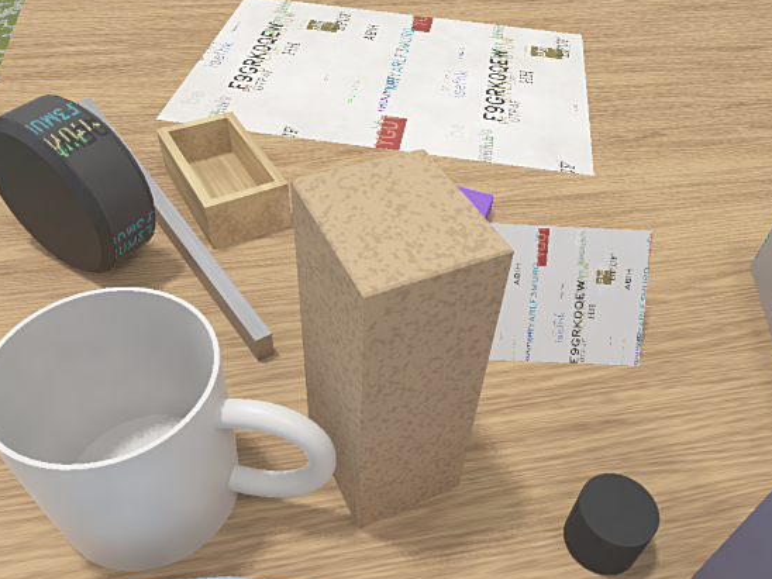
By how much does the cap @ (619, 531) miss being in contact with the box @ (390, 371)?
45 mm
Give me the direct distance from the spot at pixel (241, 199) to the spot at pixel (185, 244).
38 mm
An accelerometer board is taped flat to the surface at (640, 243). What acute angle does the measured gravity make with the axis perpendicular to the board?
51°
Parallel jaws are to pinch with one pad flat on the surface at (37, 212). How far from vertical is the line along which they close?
90°
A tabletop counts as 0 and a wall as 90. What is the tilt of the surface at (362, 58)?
0°
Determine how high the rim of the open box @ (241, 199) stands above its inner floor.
24 mm
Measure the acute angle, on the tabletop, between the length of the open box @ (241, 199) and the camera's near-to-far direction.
32°
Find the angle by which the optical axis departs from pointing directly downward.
45°
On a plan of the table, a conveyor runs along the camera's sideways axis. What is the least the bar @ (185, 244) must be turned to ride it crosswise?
37°
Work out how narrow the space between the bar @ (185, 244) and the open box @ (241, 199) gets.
8 mm
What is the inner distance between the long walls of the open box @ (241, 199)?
37 mm
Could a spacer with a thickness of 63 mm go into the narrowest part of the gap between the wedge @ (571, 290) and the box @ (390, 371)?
no
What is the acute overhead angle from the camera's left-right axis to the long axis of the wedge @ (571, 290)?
1°
